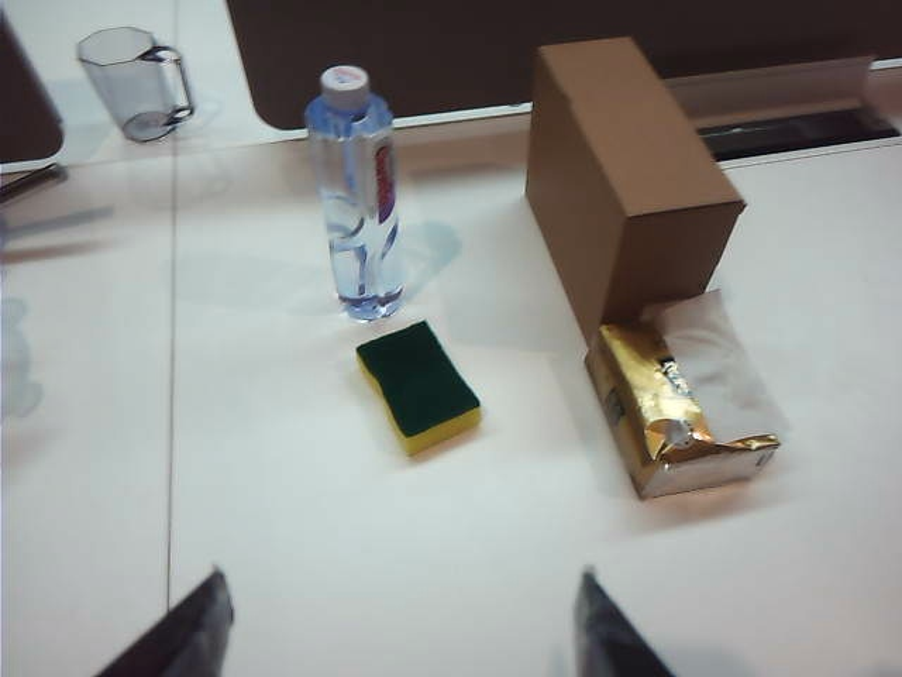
### From the camera's view, which side of the metal handle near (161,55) faces away from the tissue pack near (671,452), left or right, so a sideways reach there won't hit the tissue pack?
left

### If a strip of tape covers one side edge of the picture far enough to hide the metal handle but not the tissue pack, which edge is it on: left or right?
left

### With pixel columns counted from the left edge, is the box near (634,205)'s column minus the centre column positive or negative?
positive

### A gripper starting at the camera moves straight at a fixed speed. Which of the tissue pack or the metal handle takes less time to reach?
the tissue pack

### Tearing strips off a print of this image starting at its bottom, which of the metal handle or the tissue pack is torn away first?
the tissue pack

### Is the claim 'the box near (634,205) is not on the right side of the photo' correct?
no

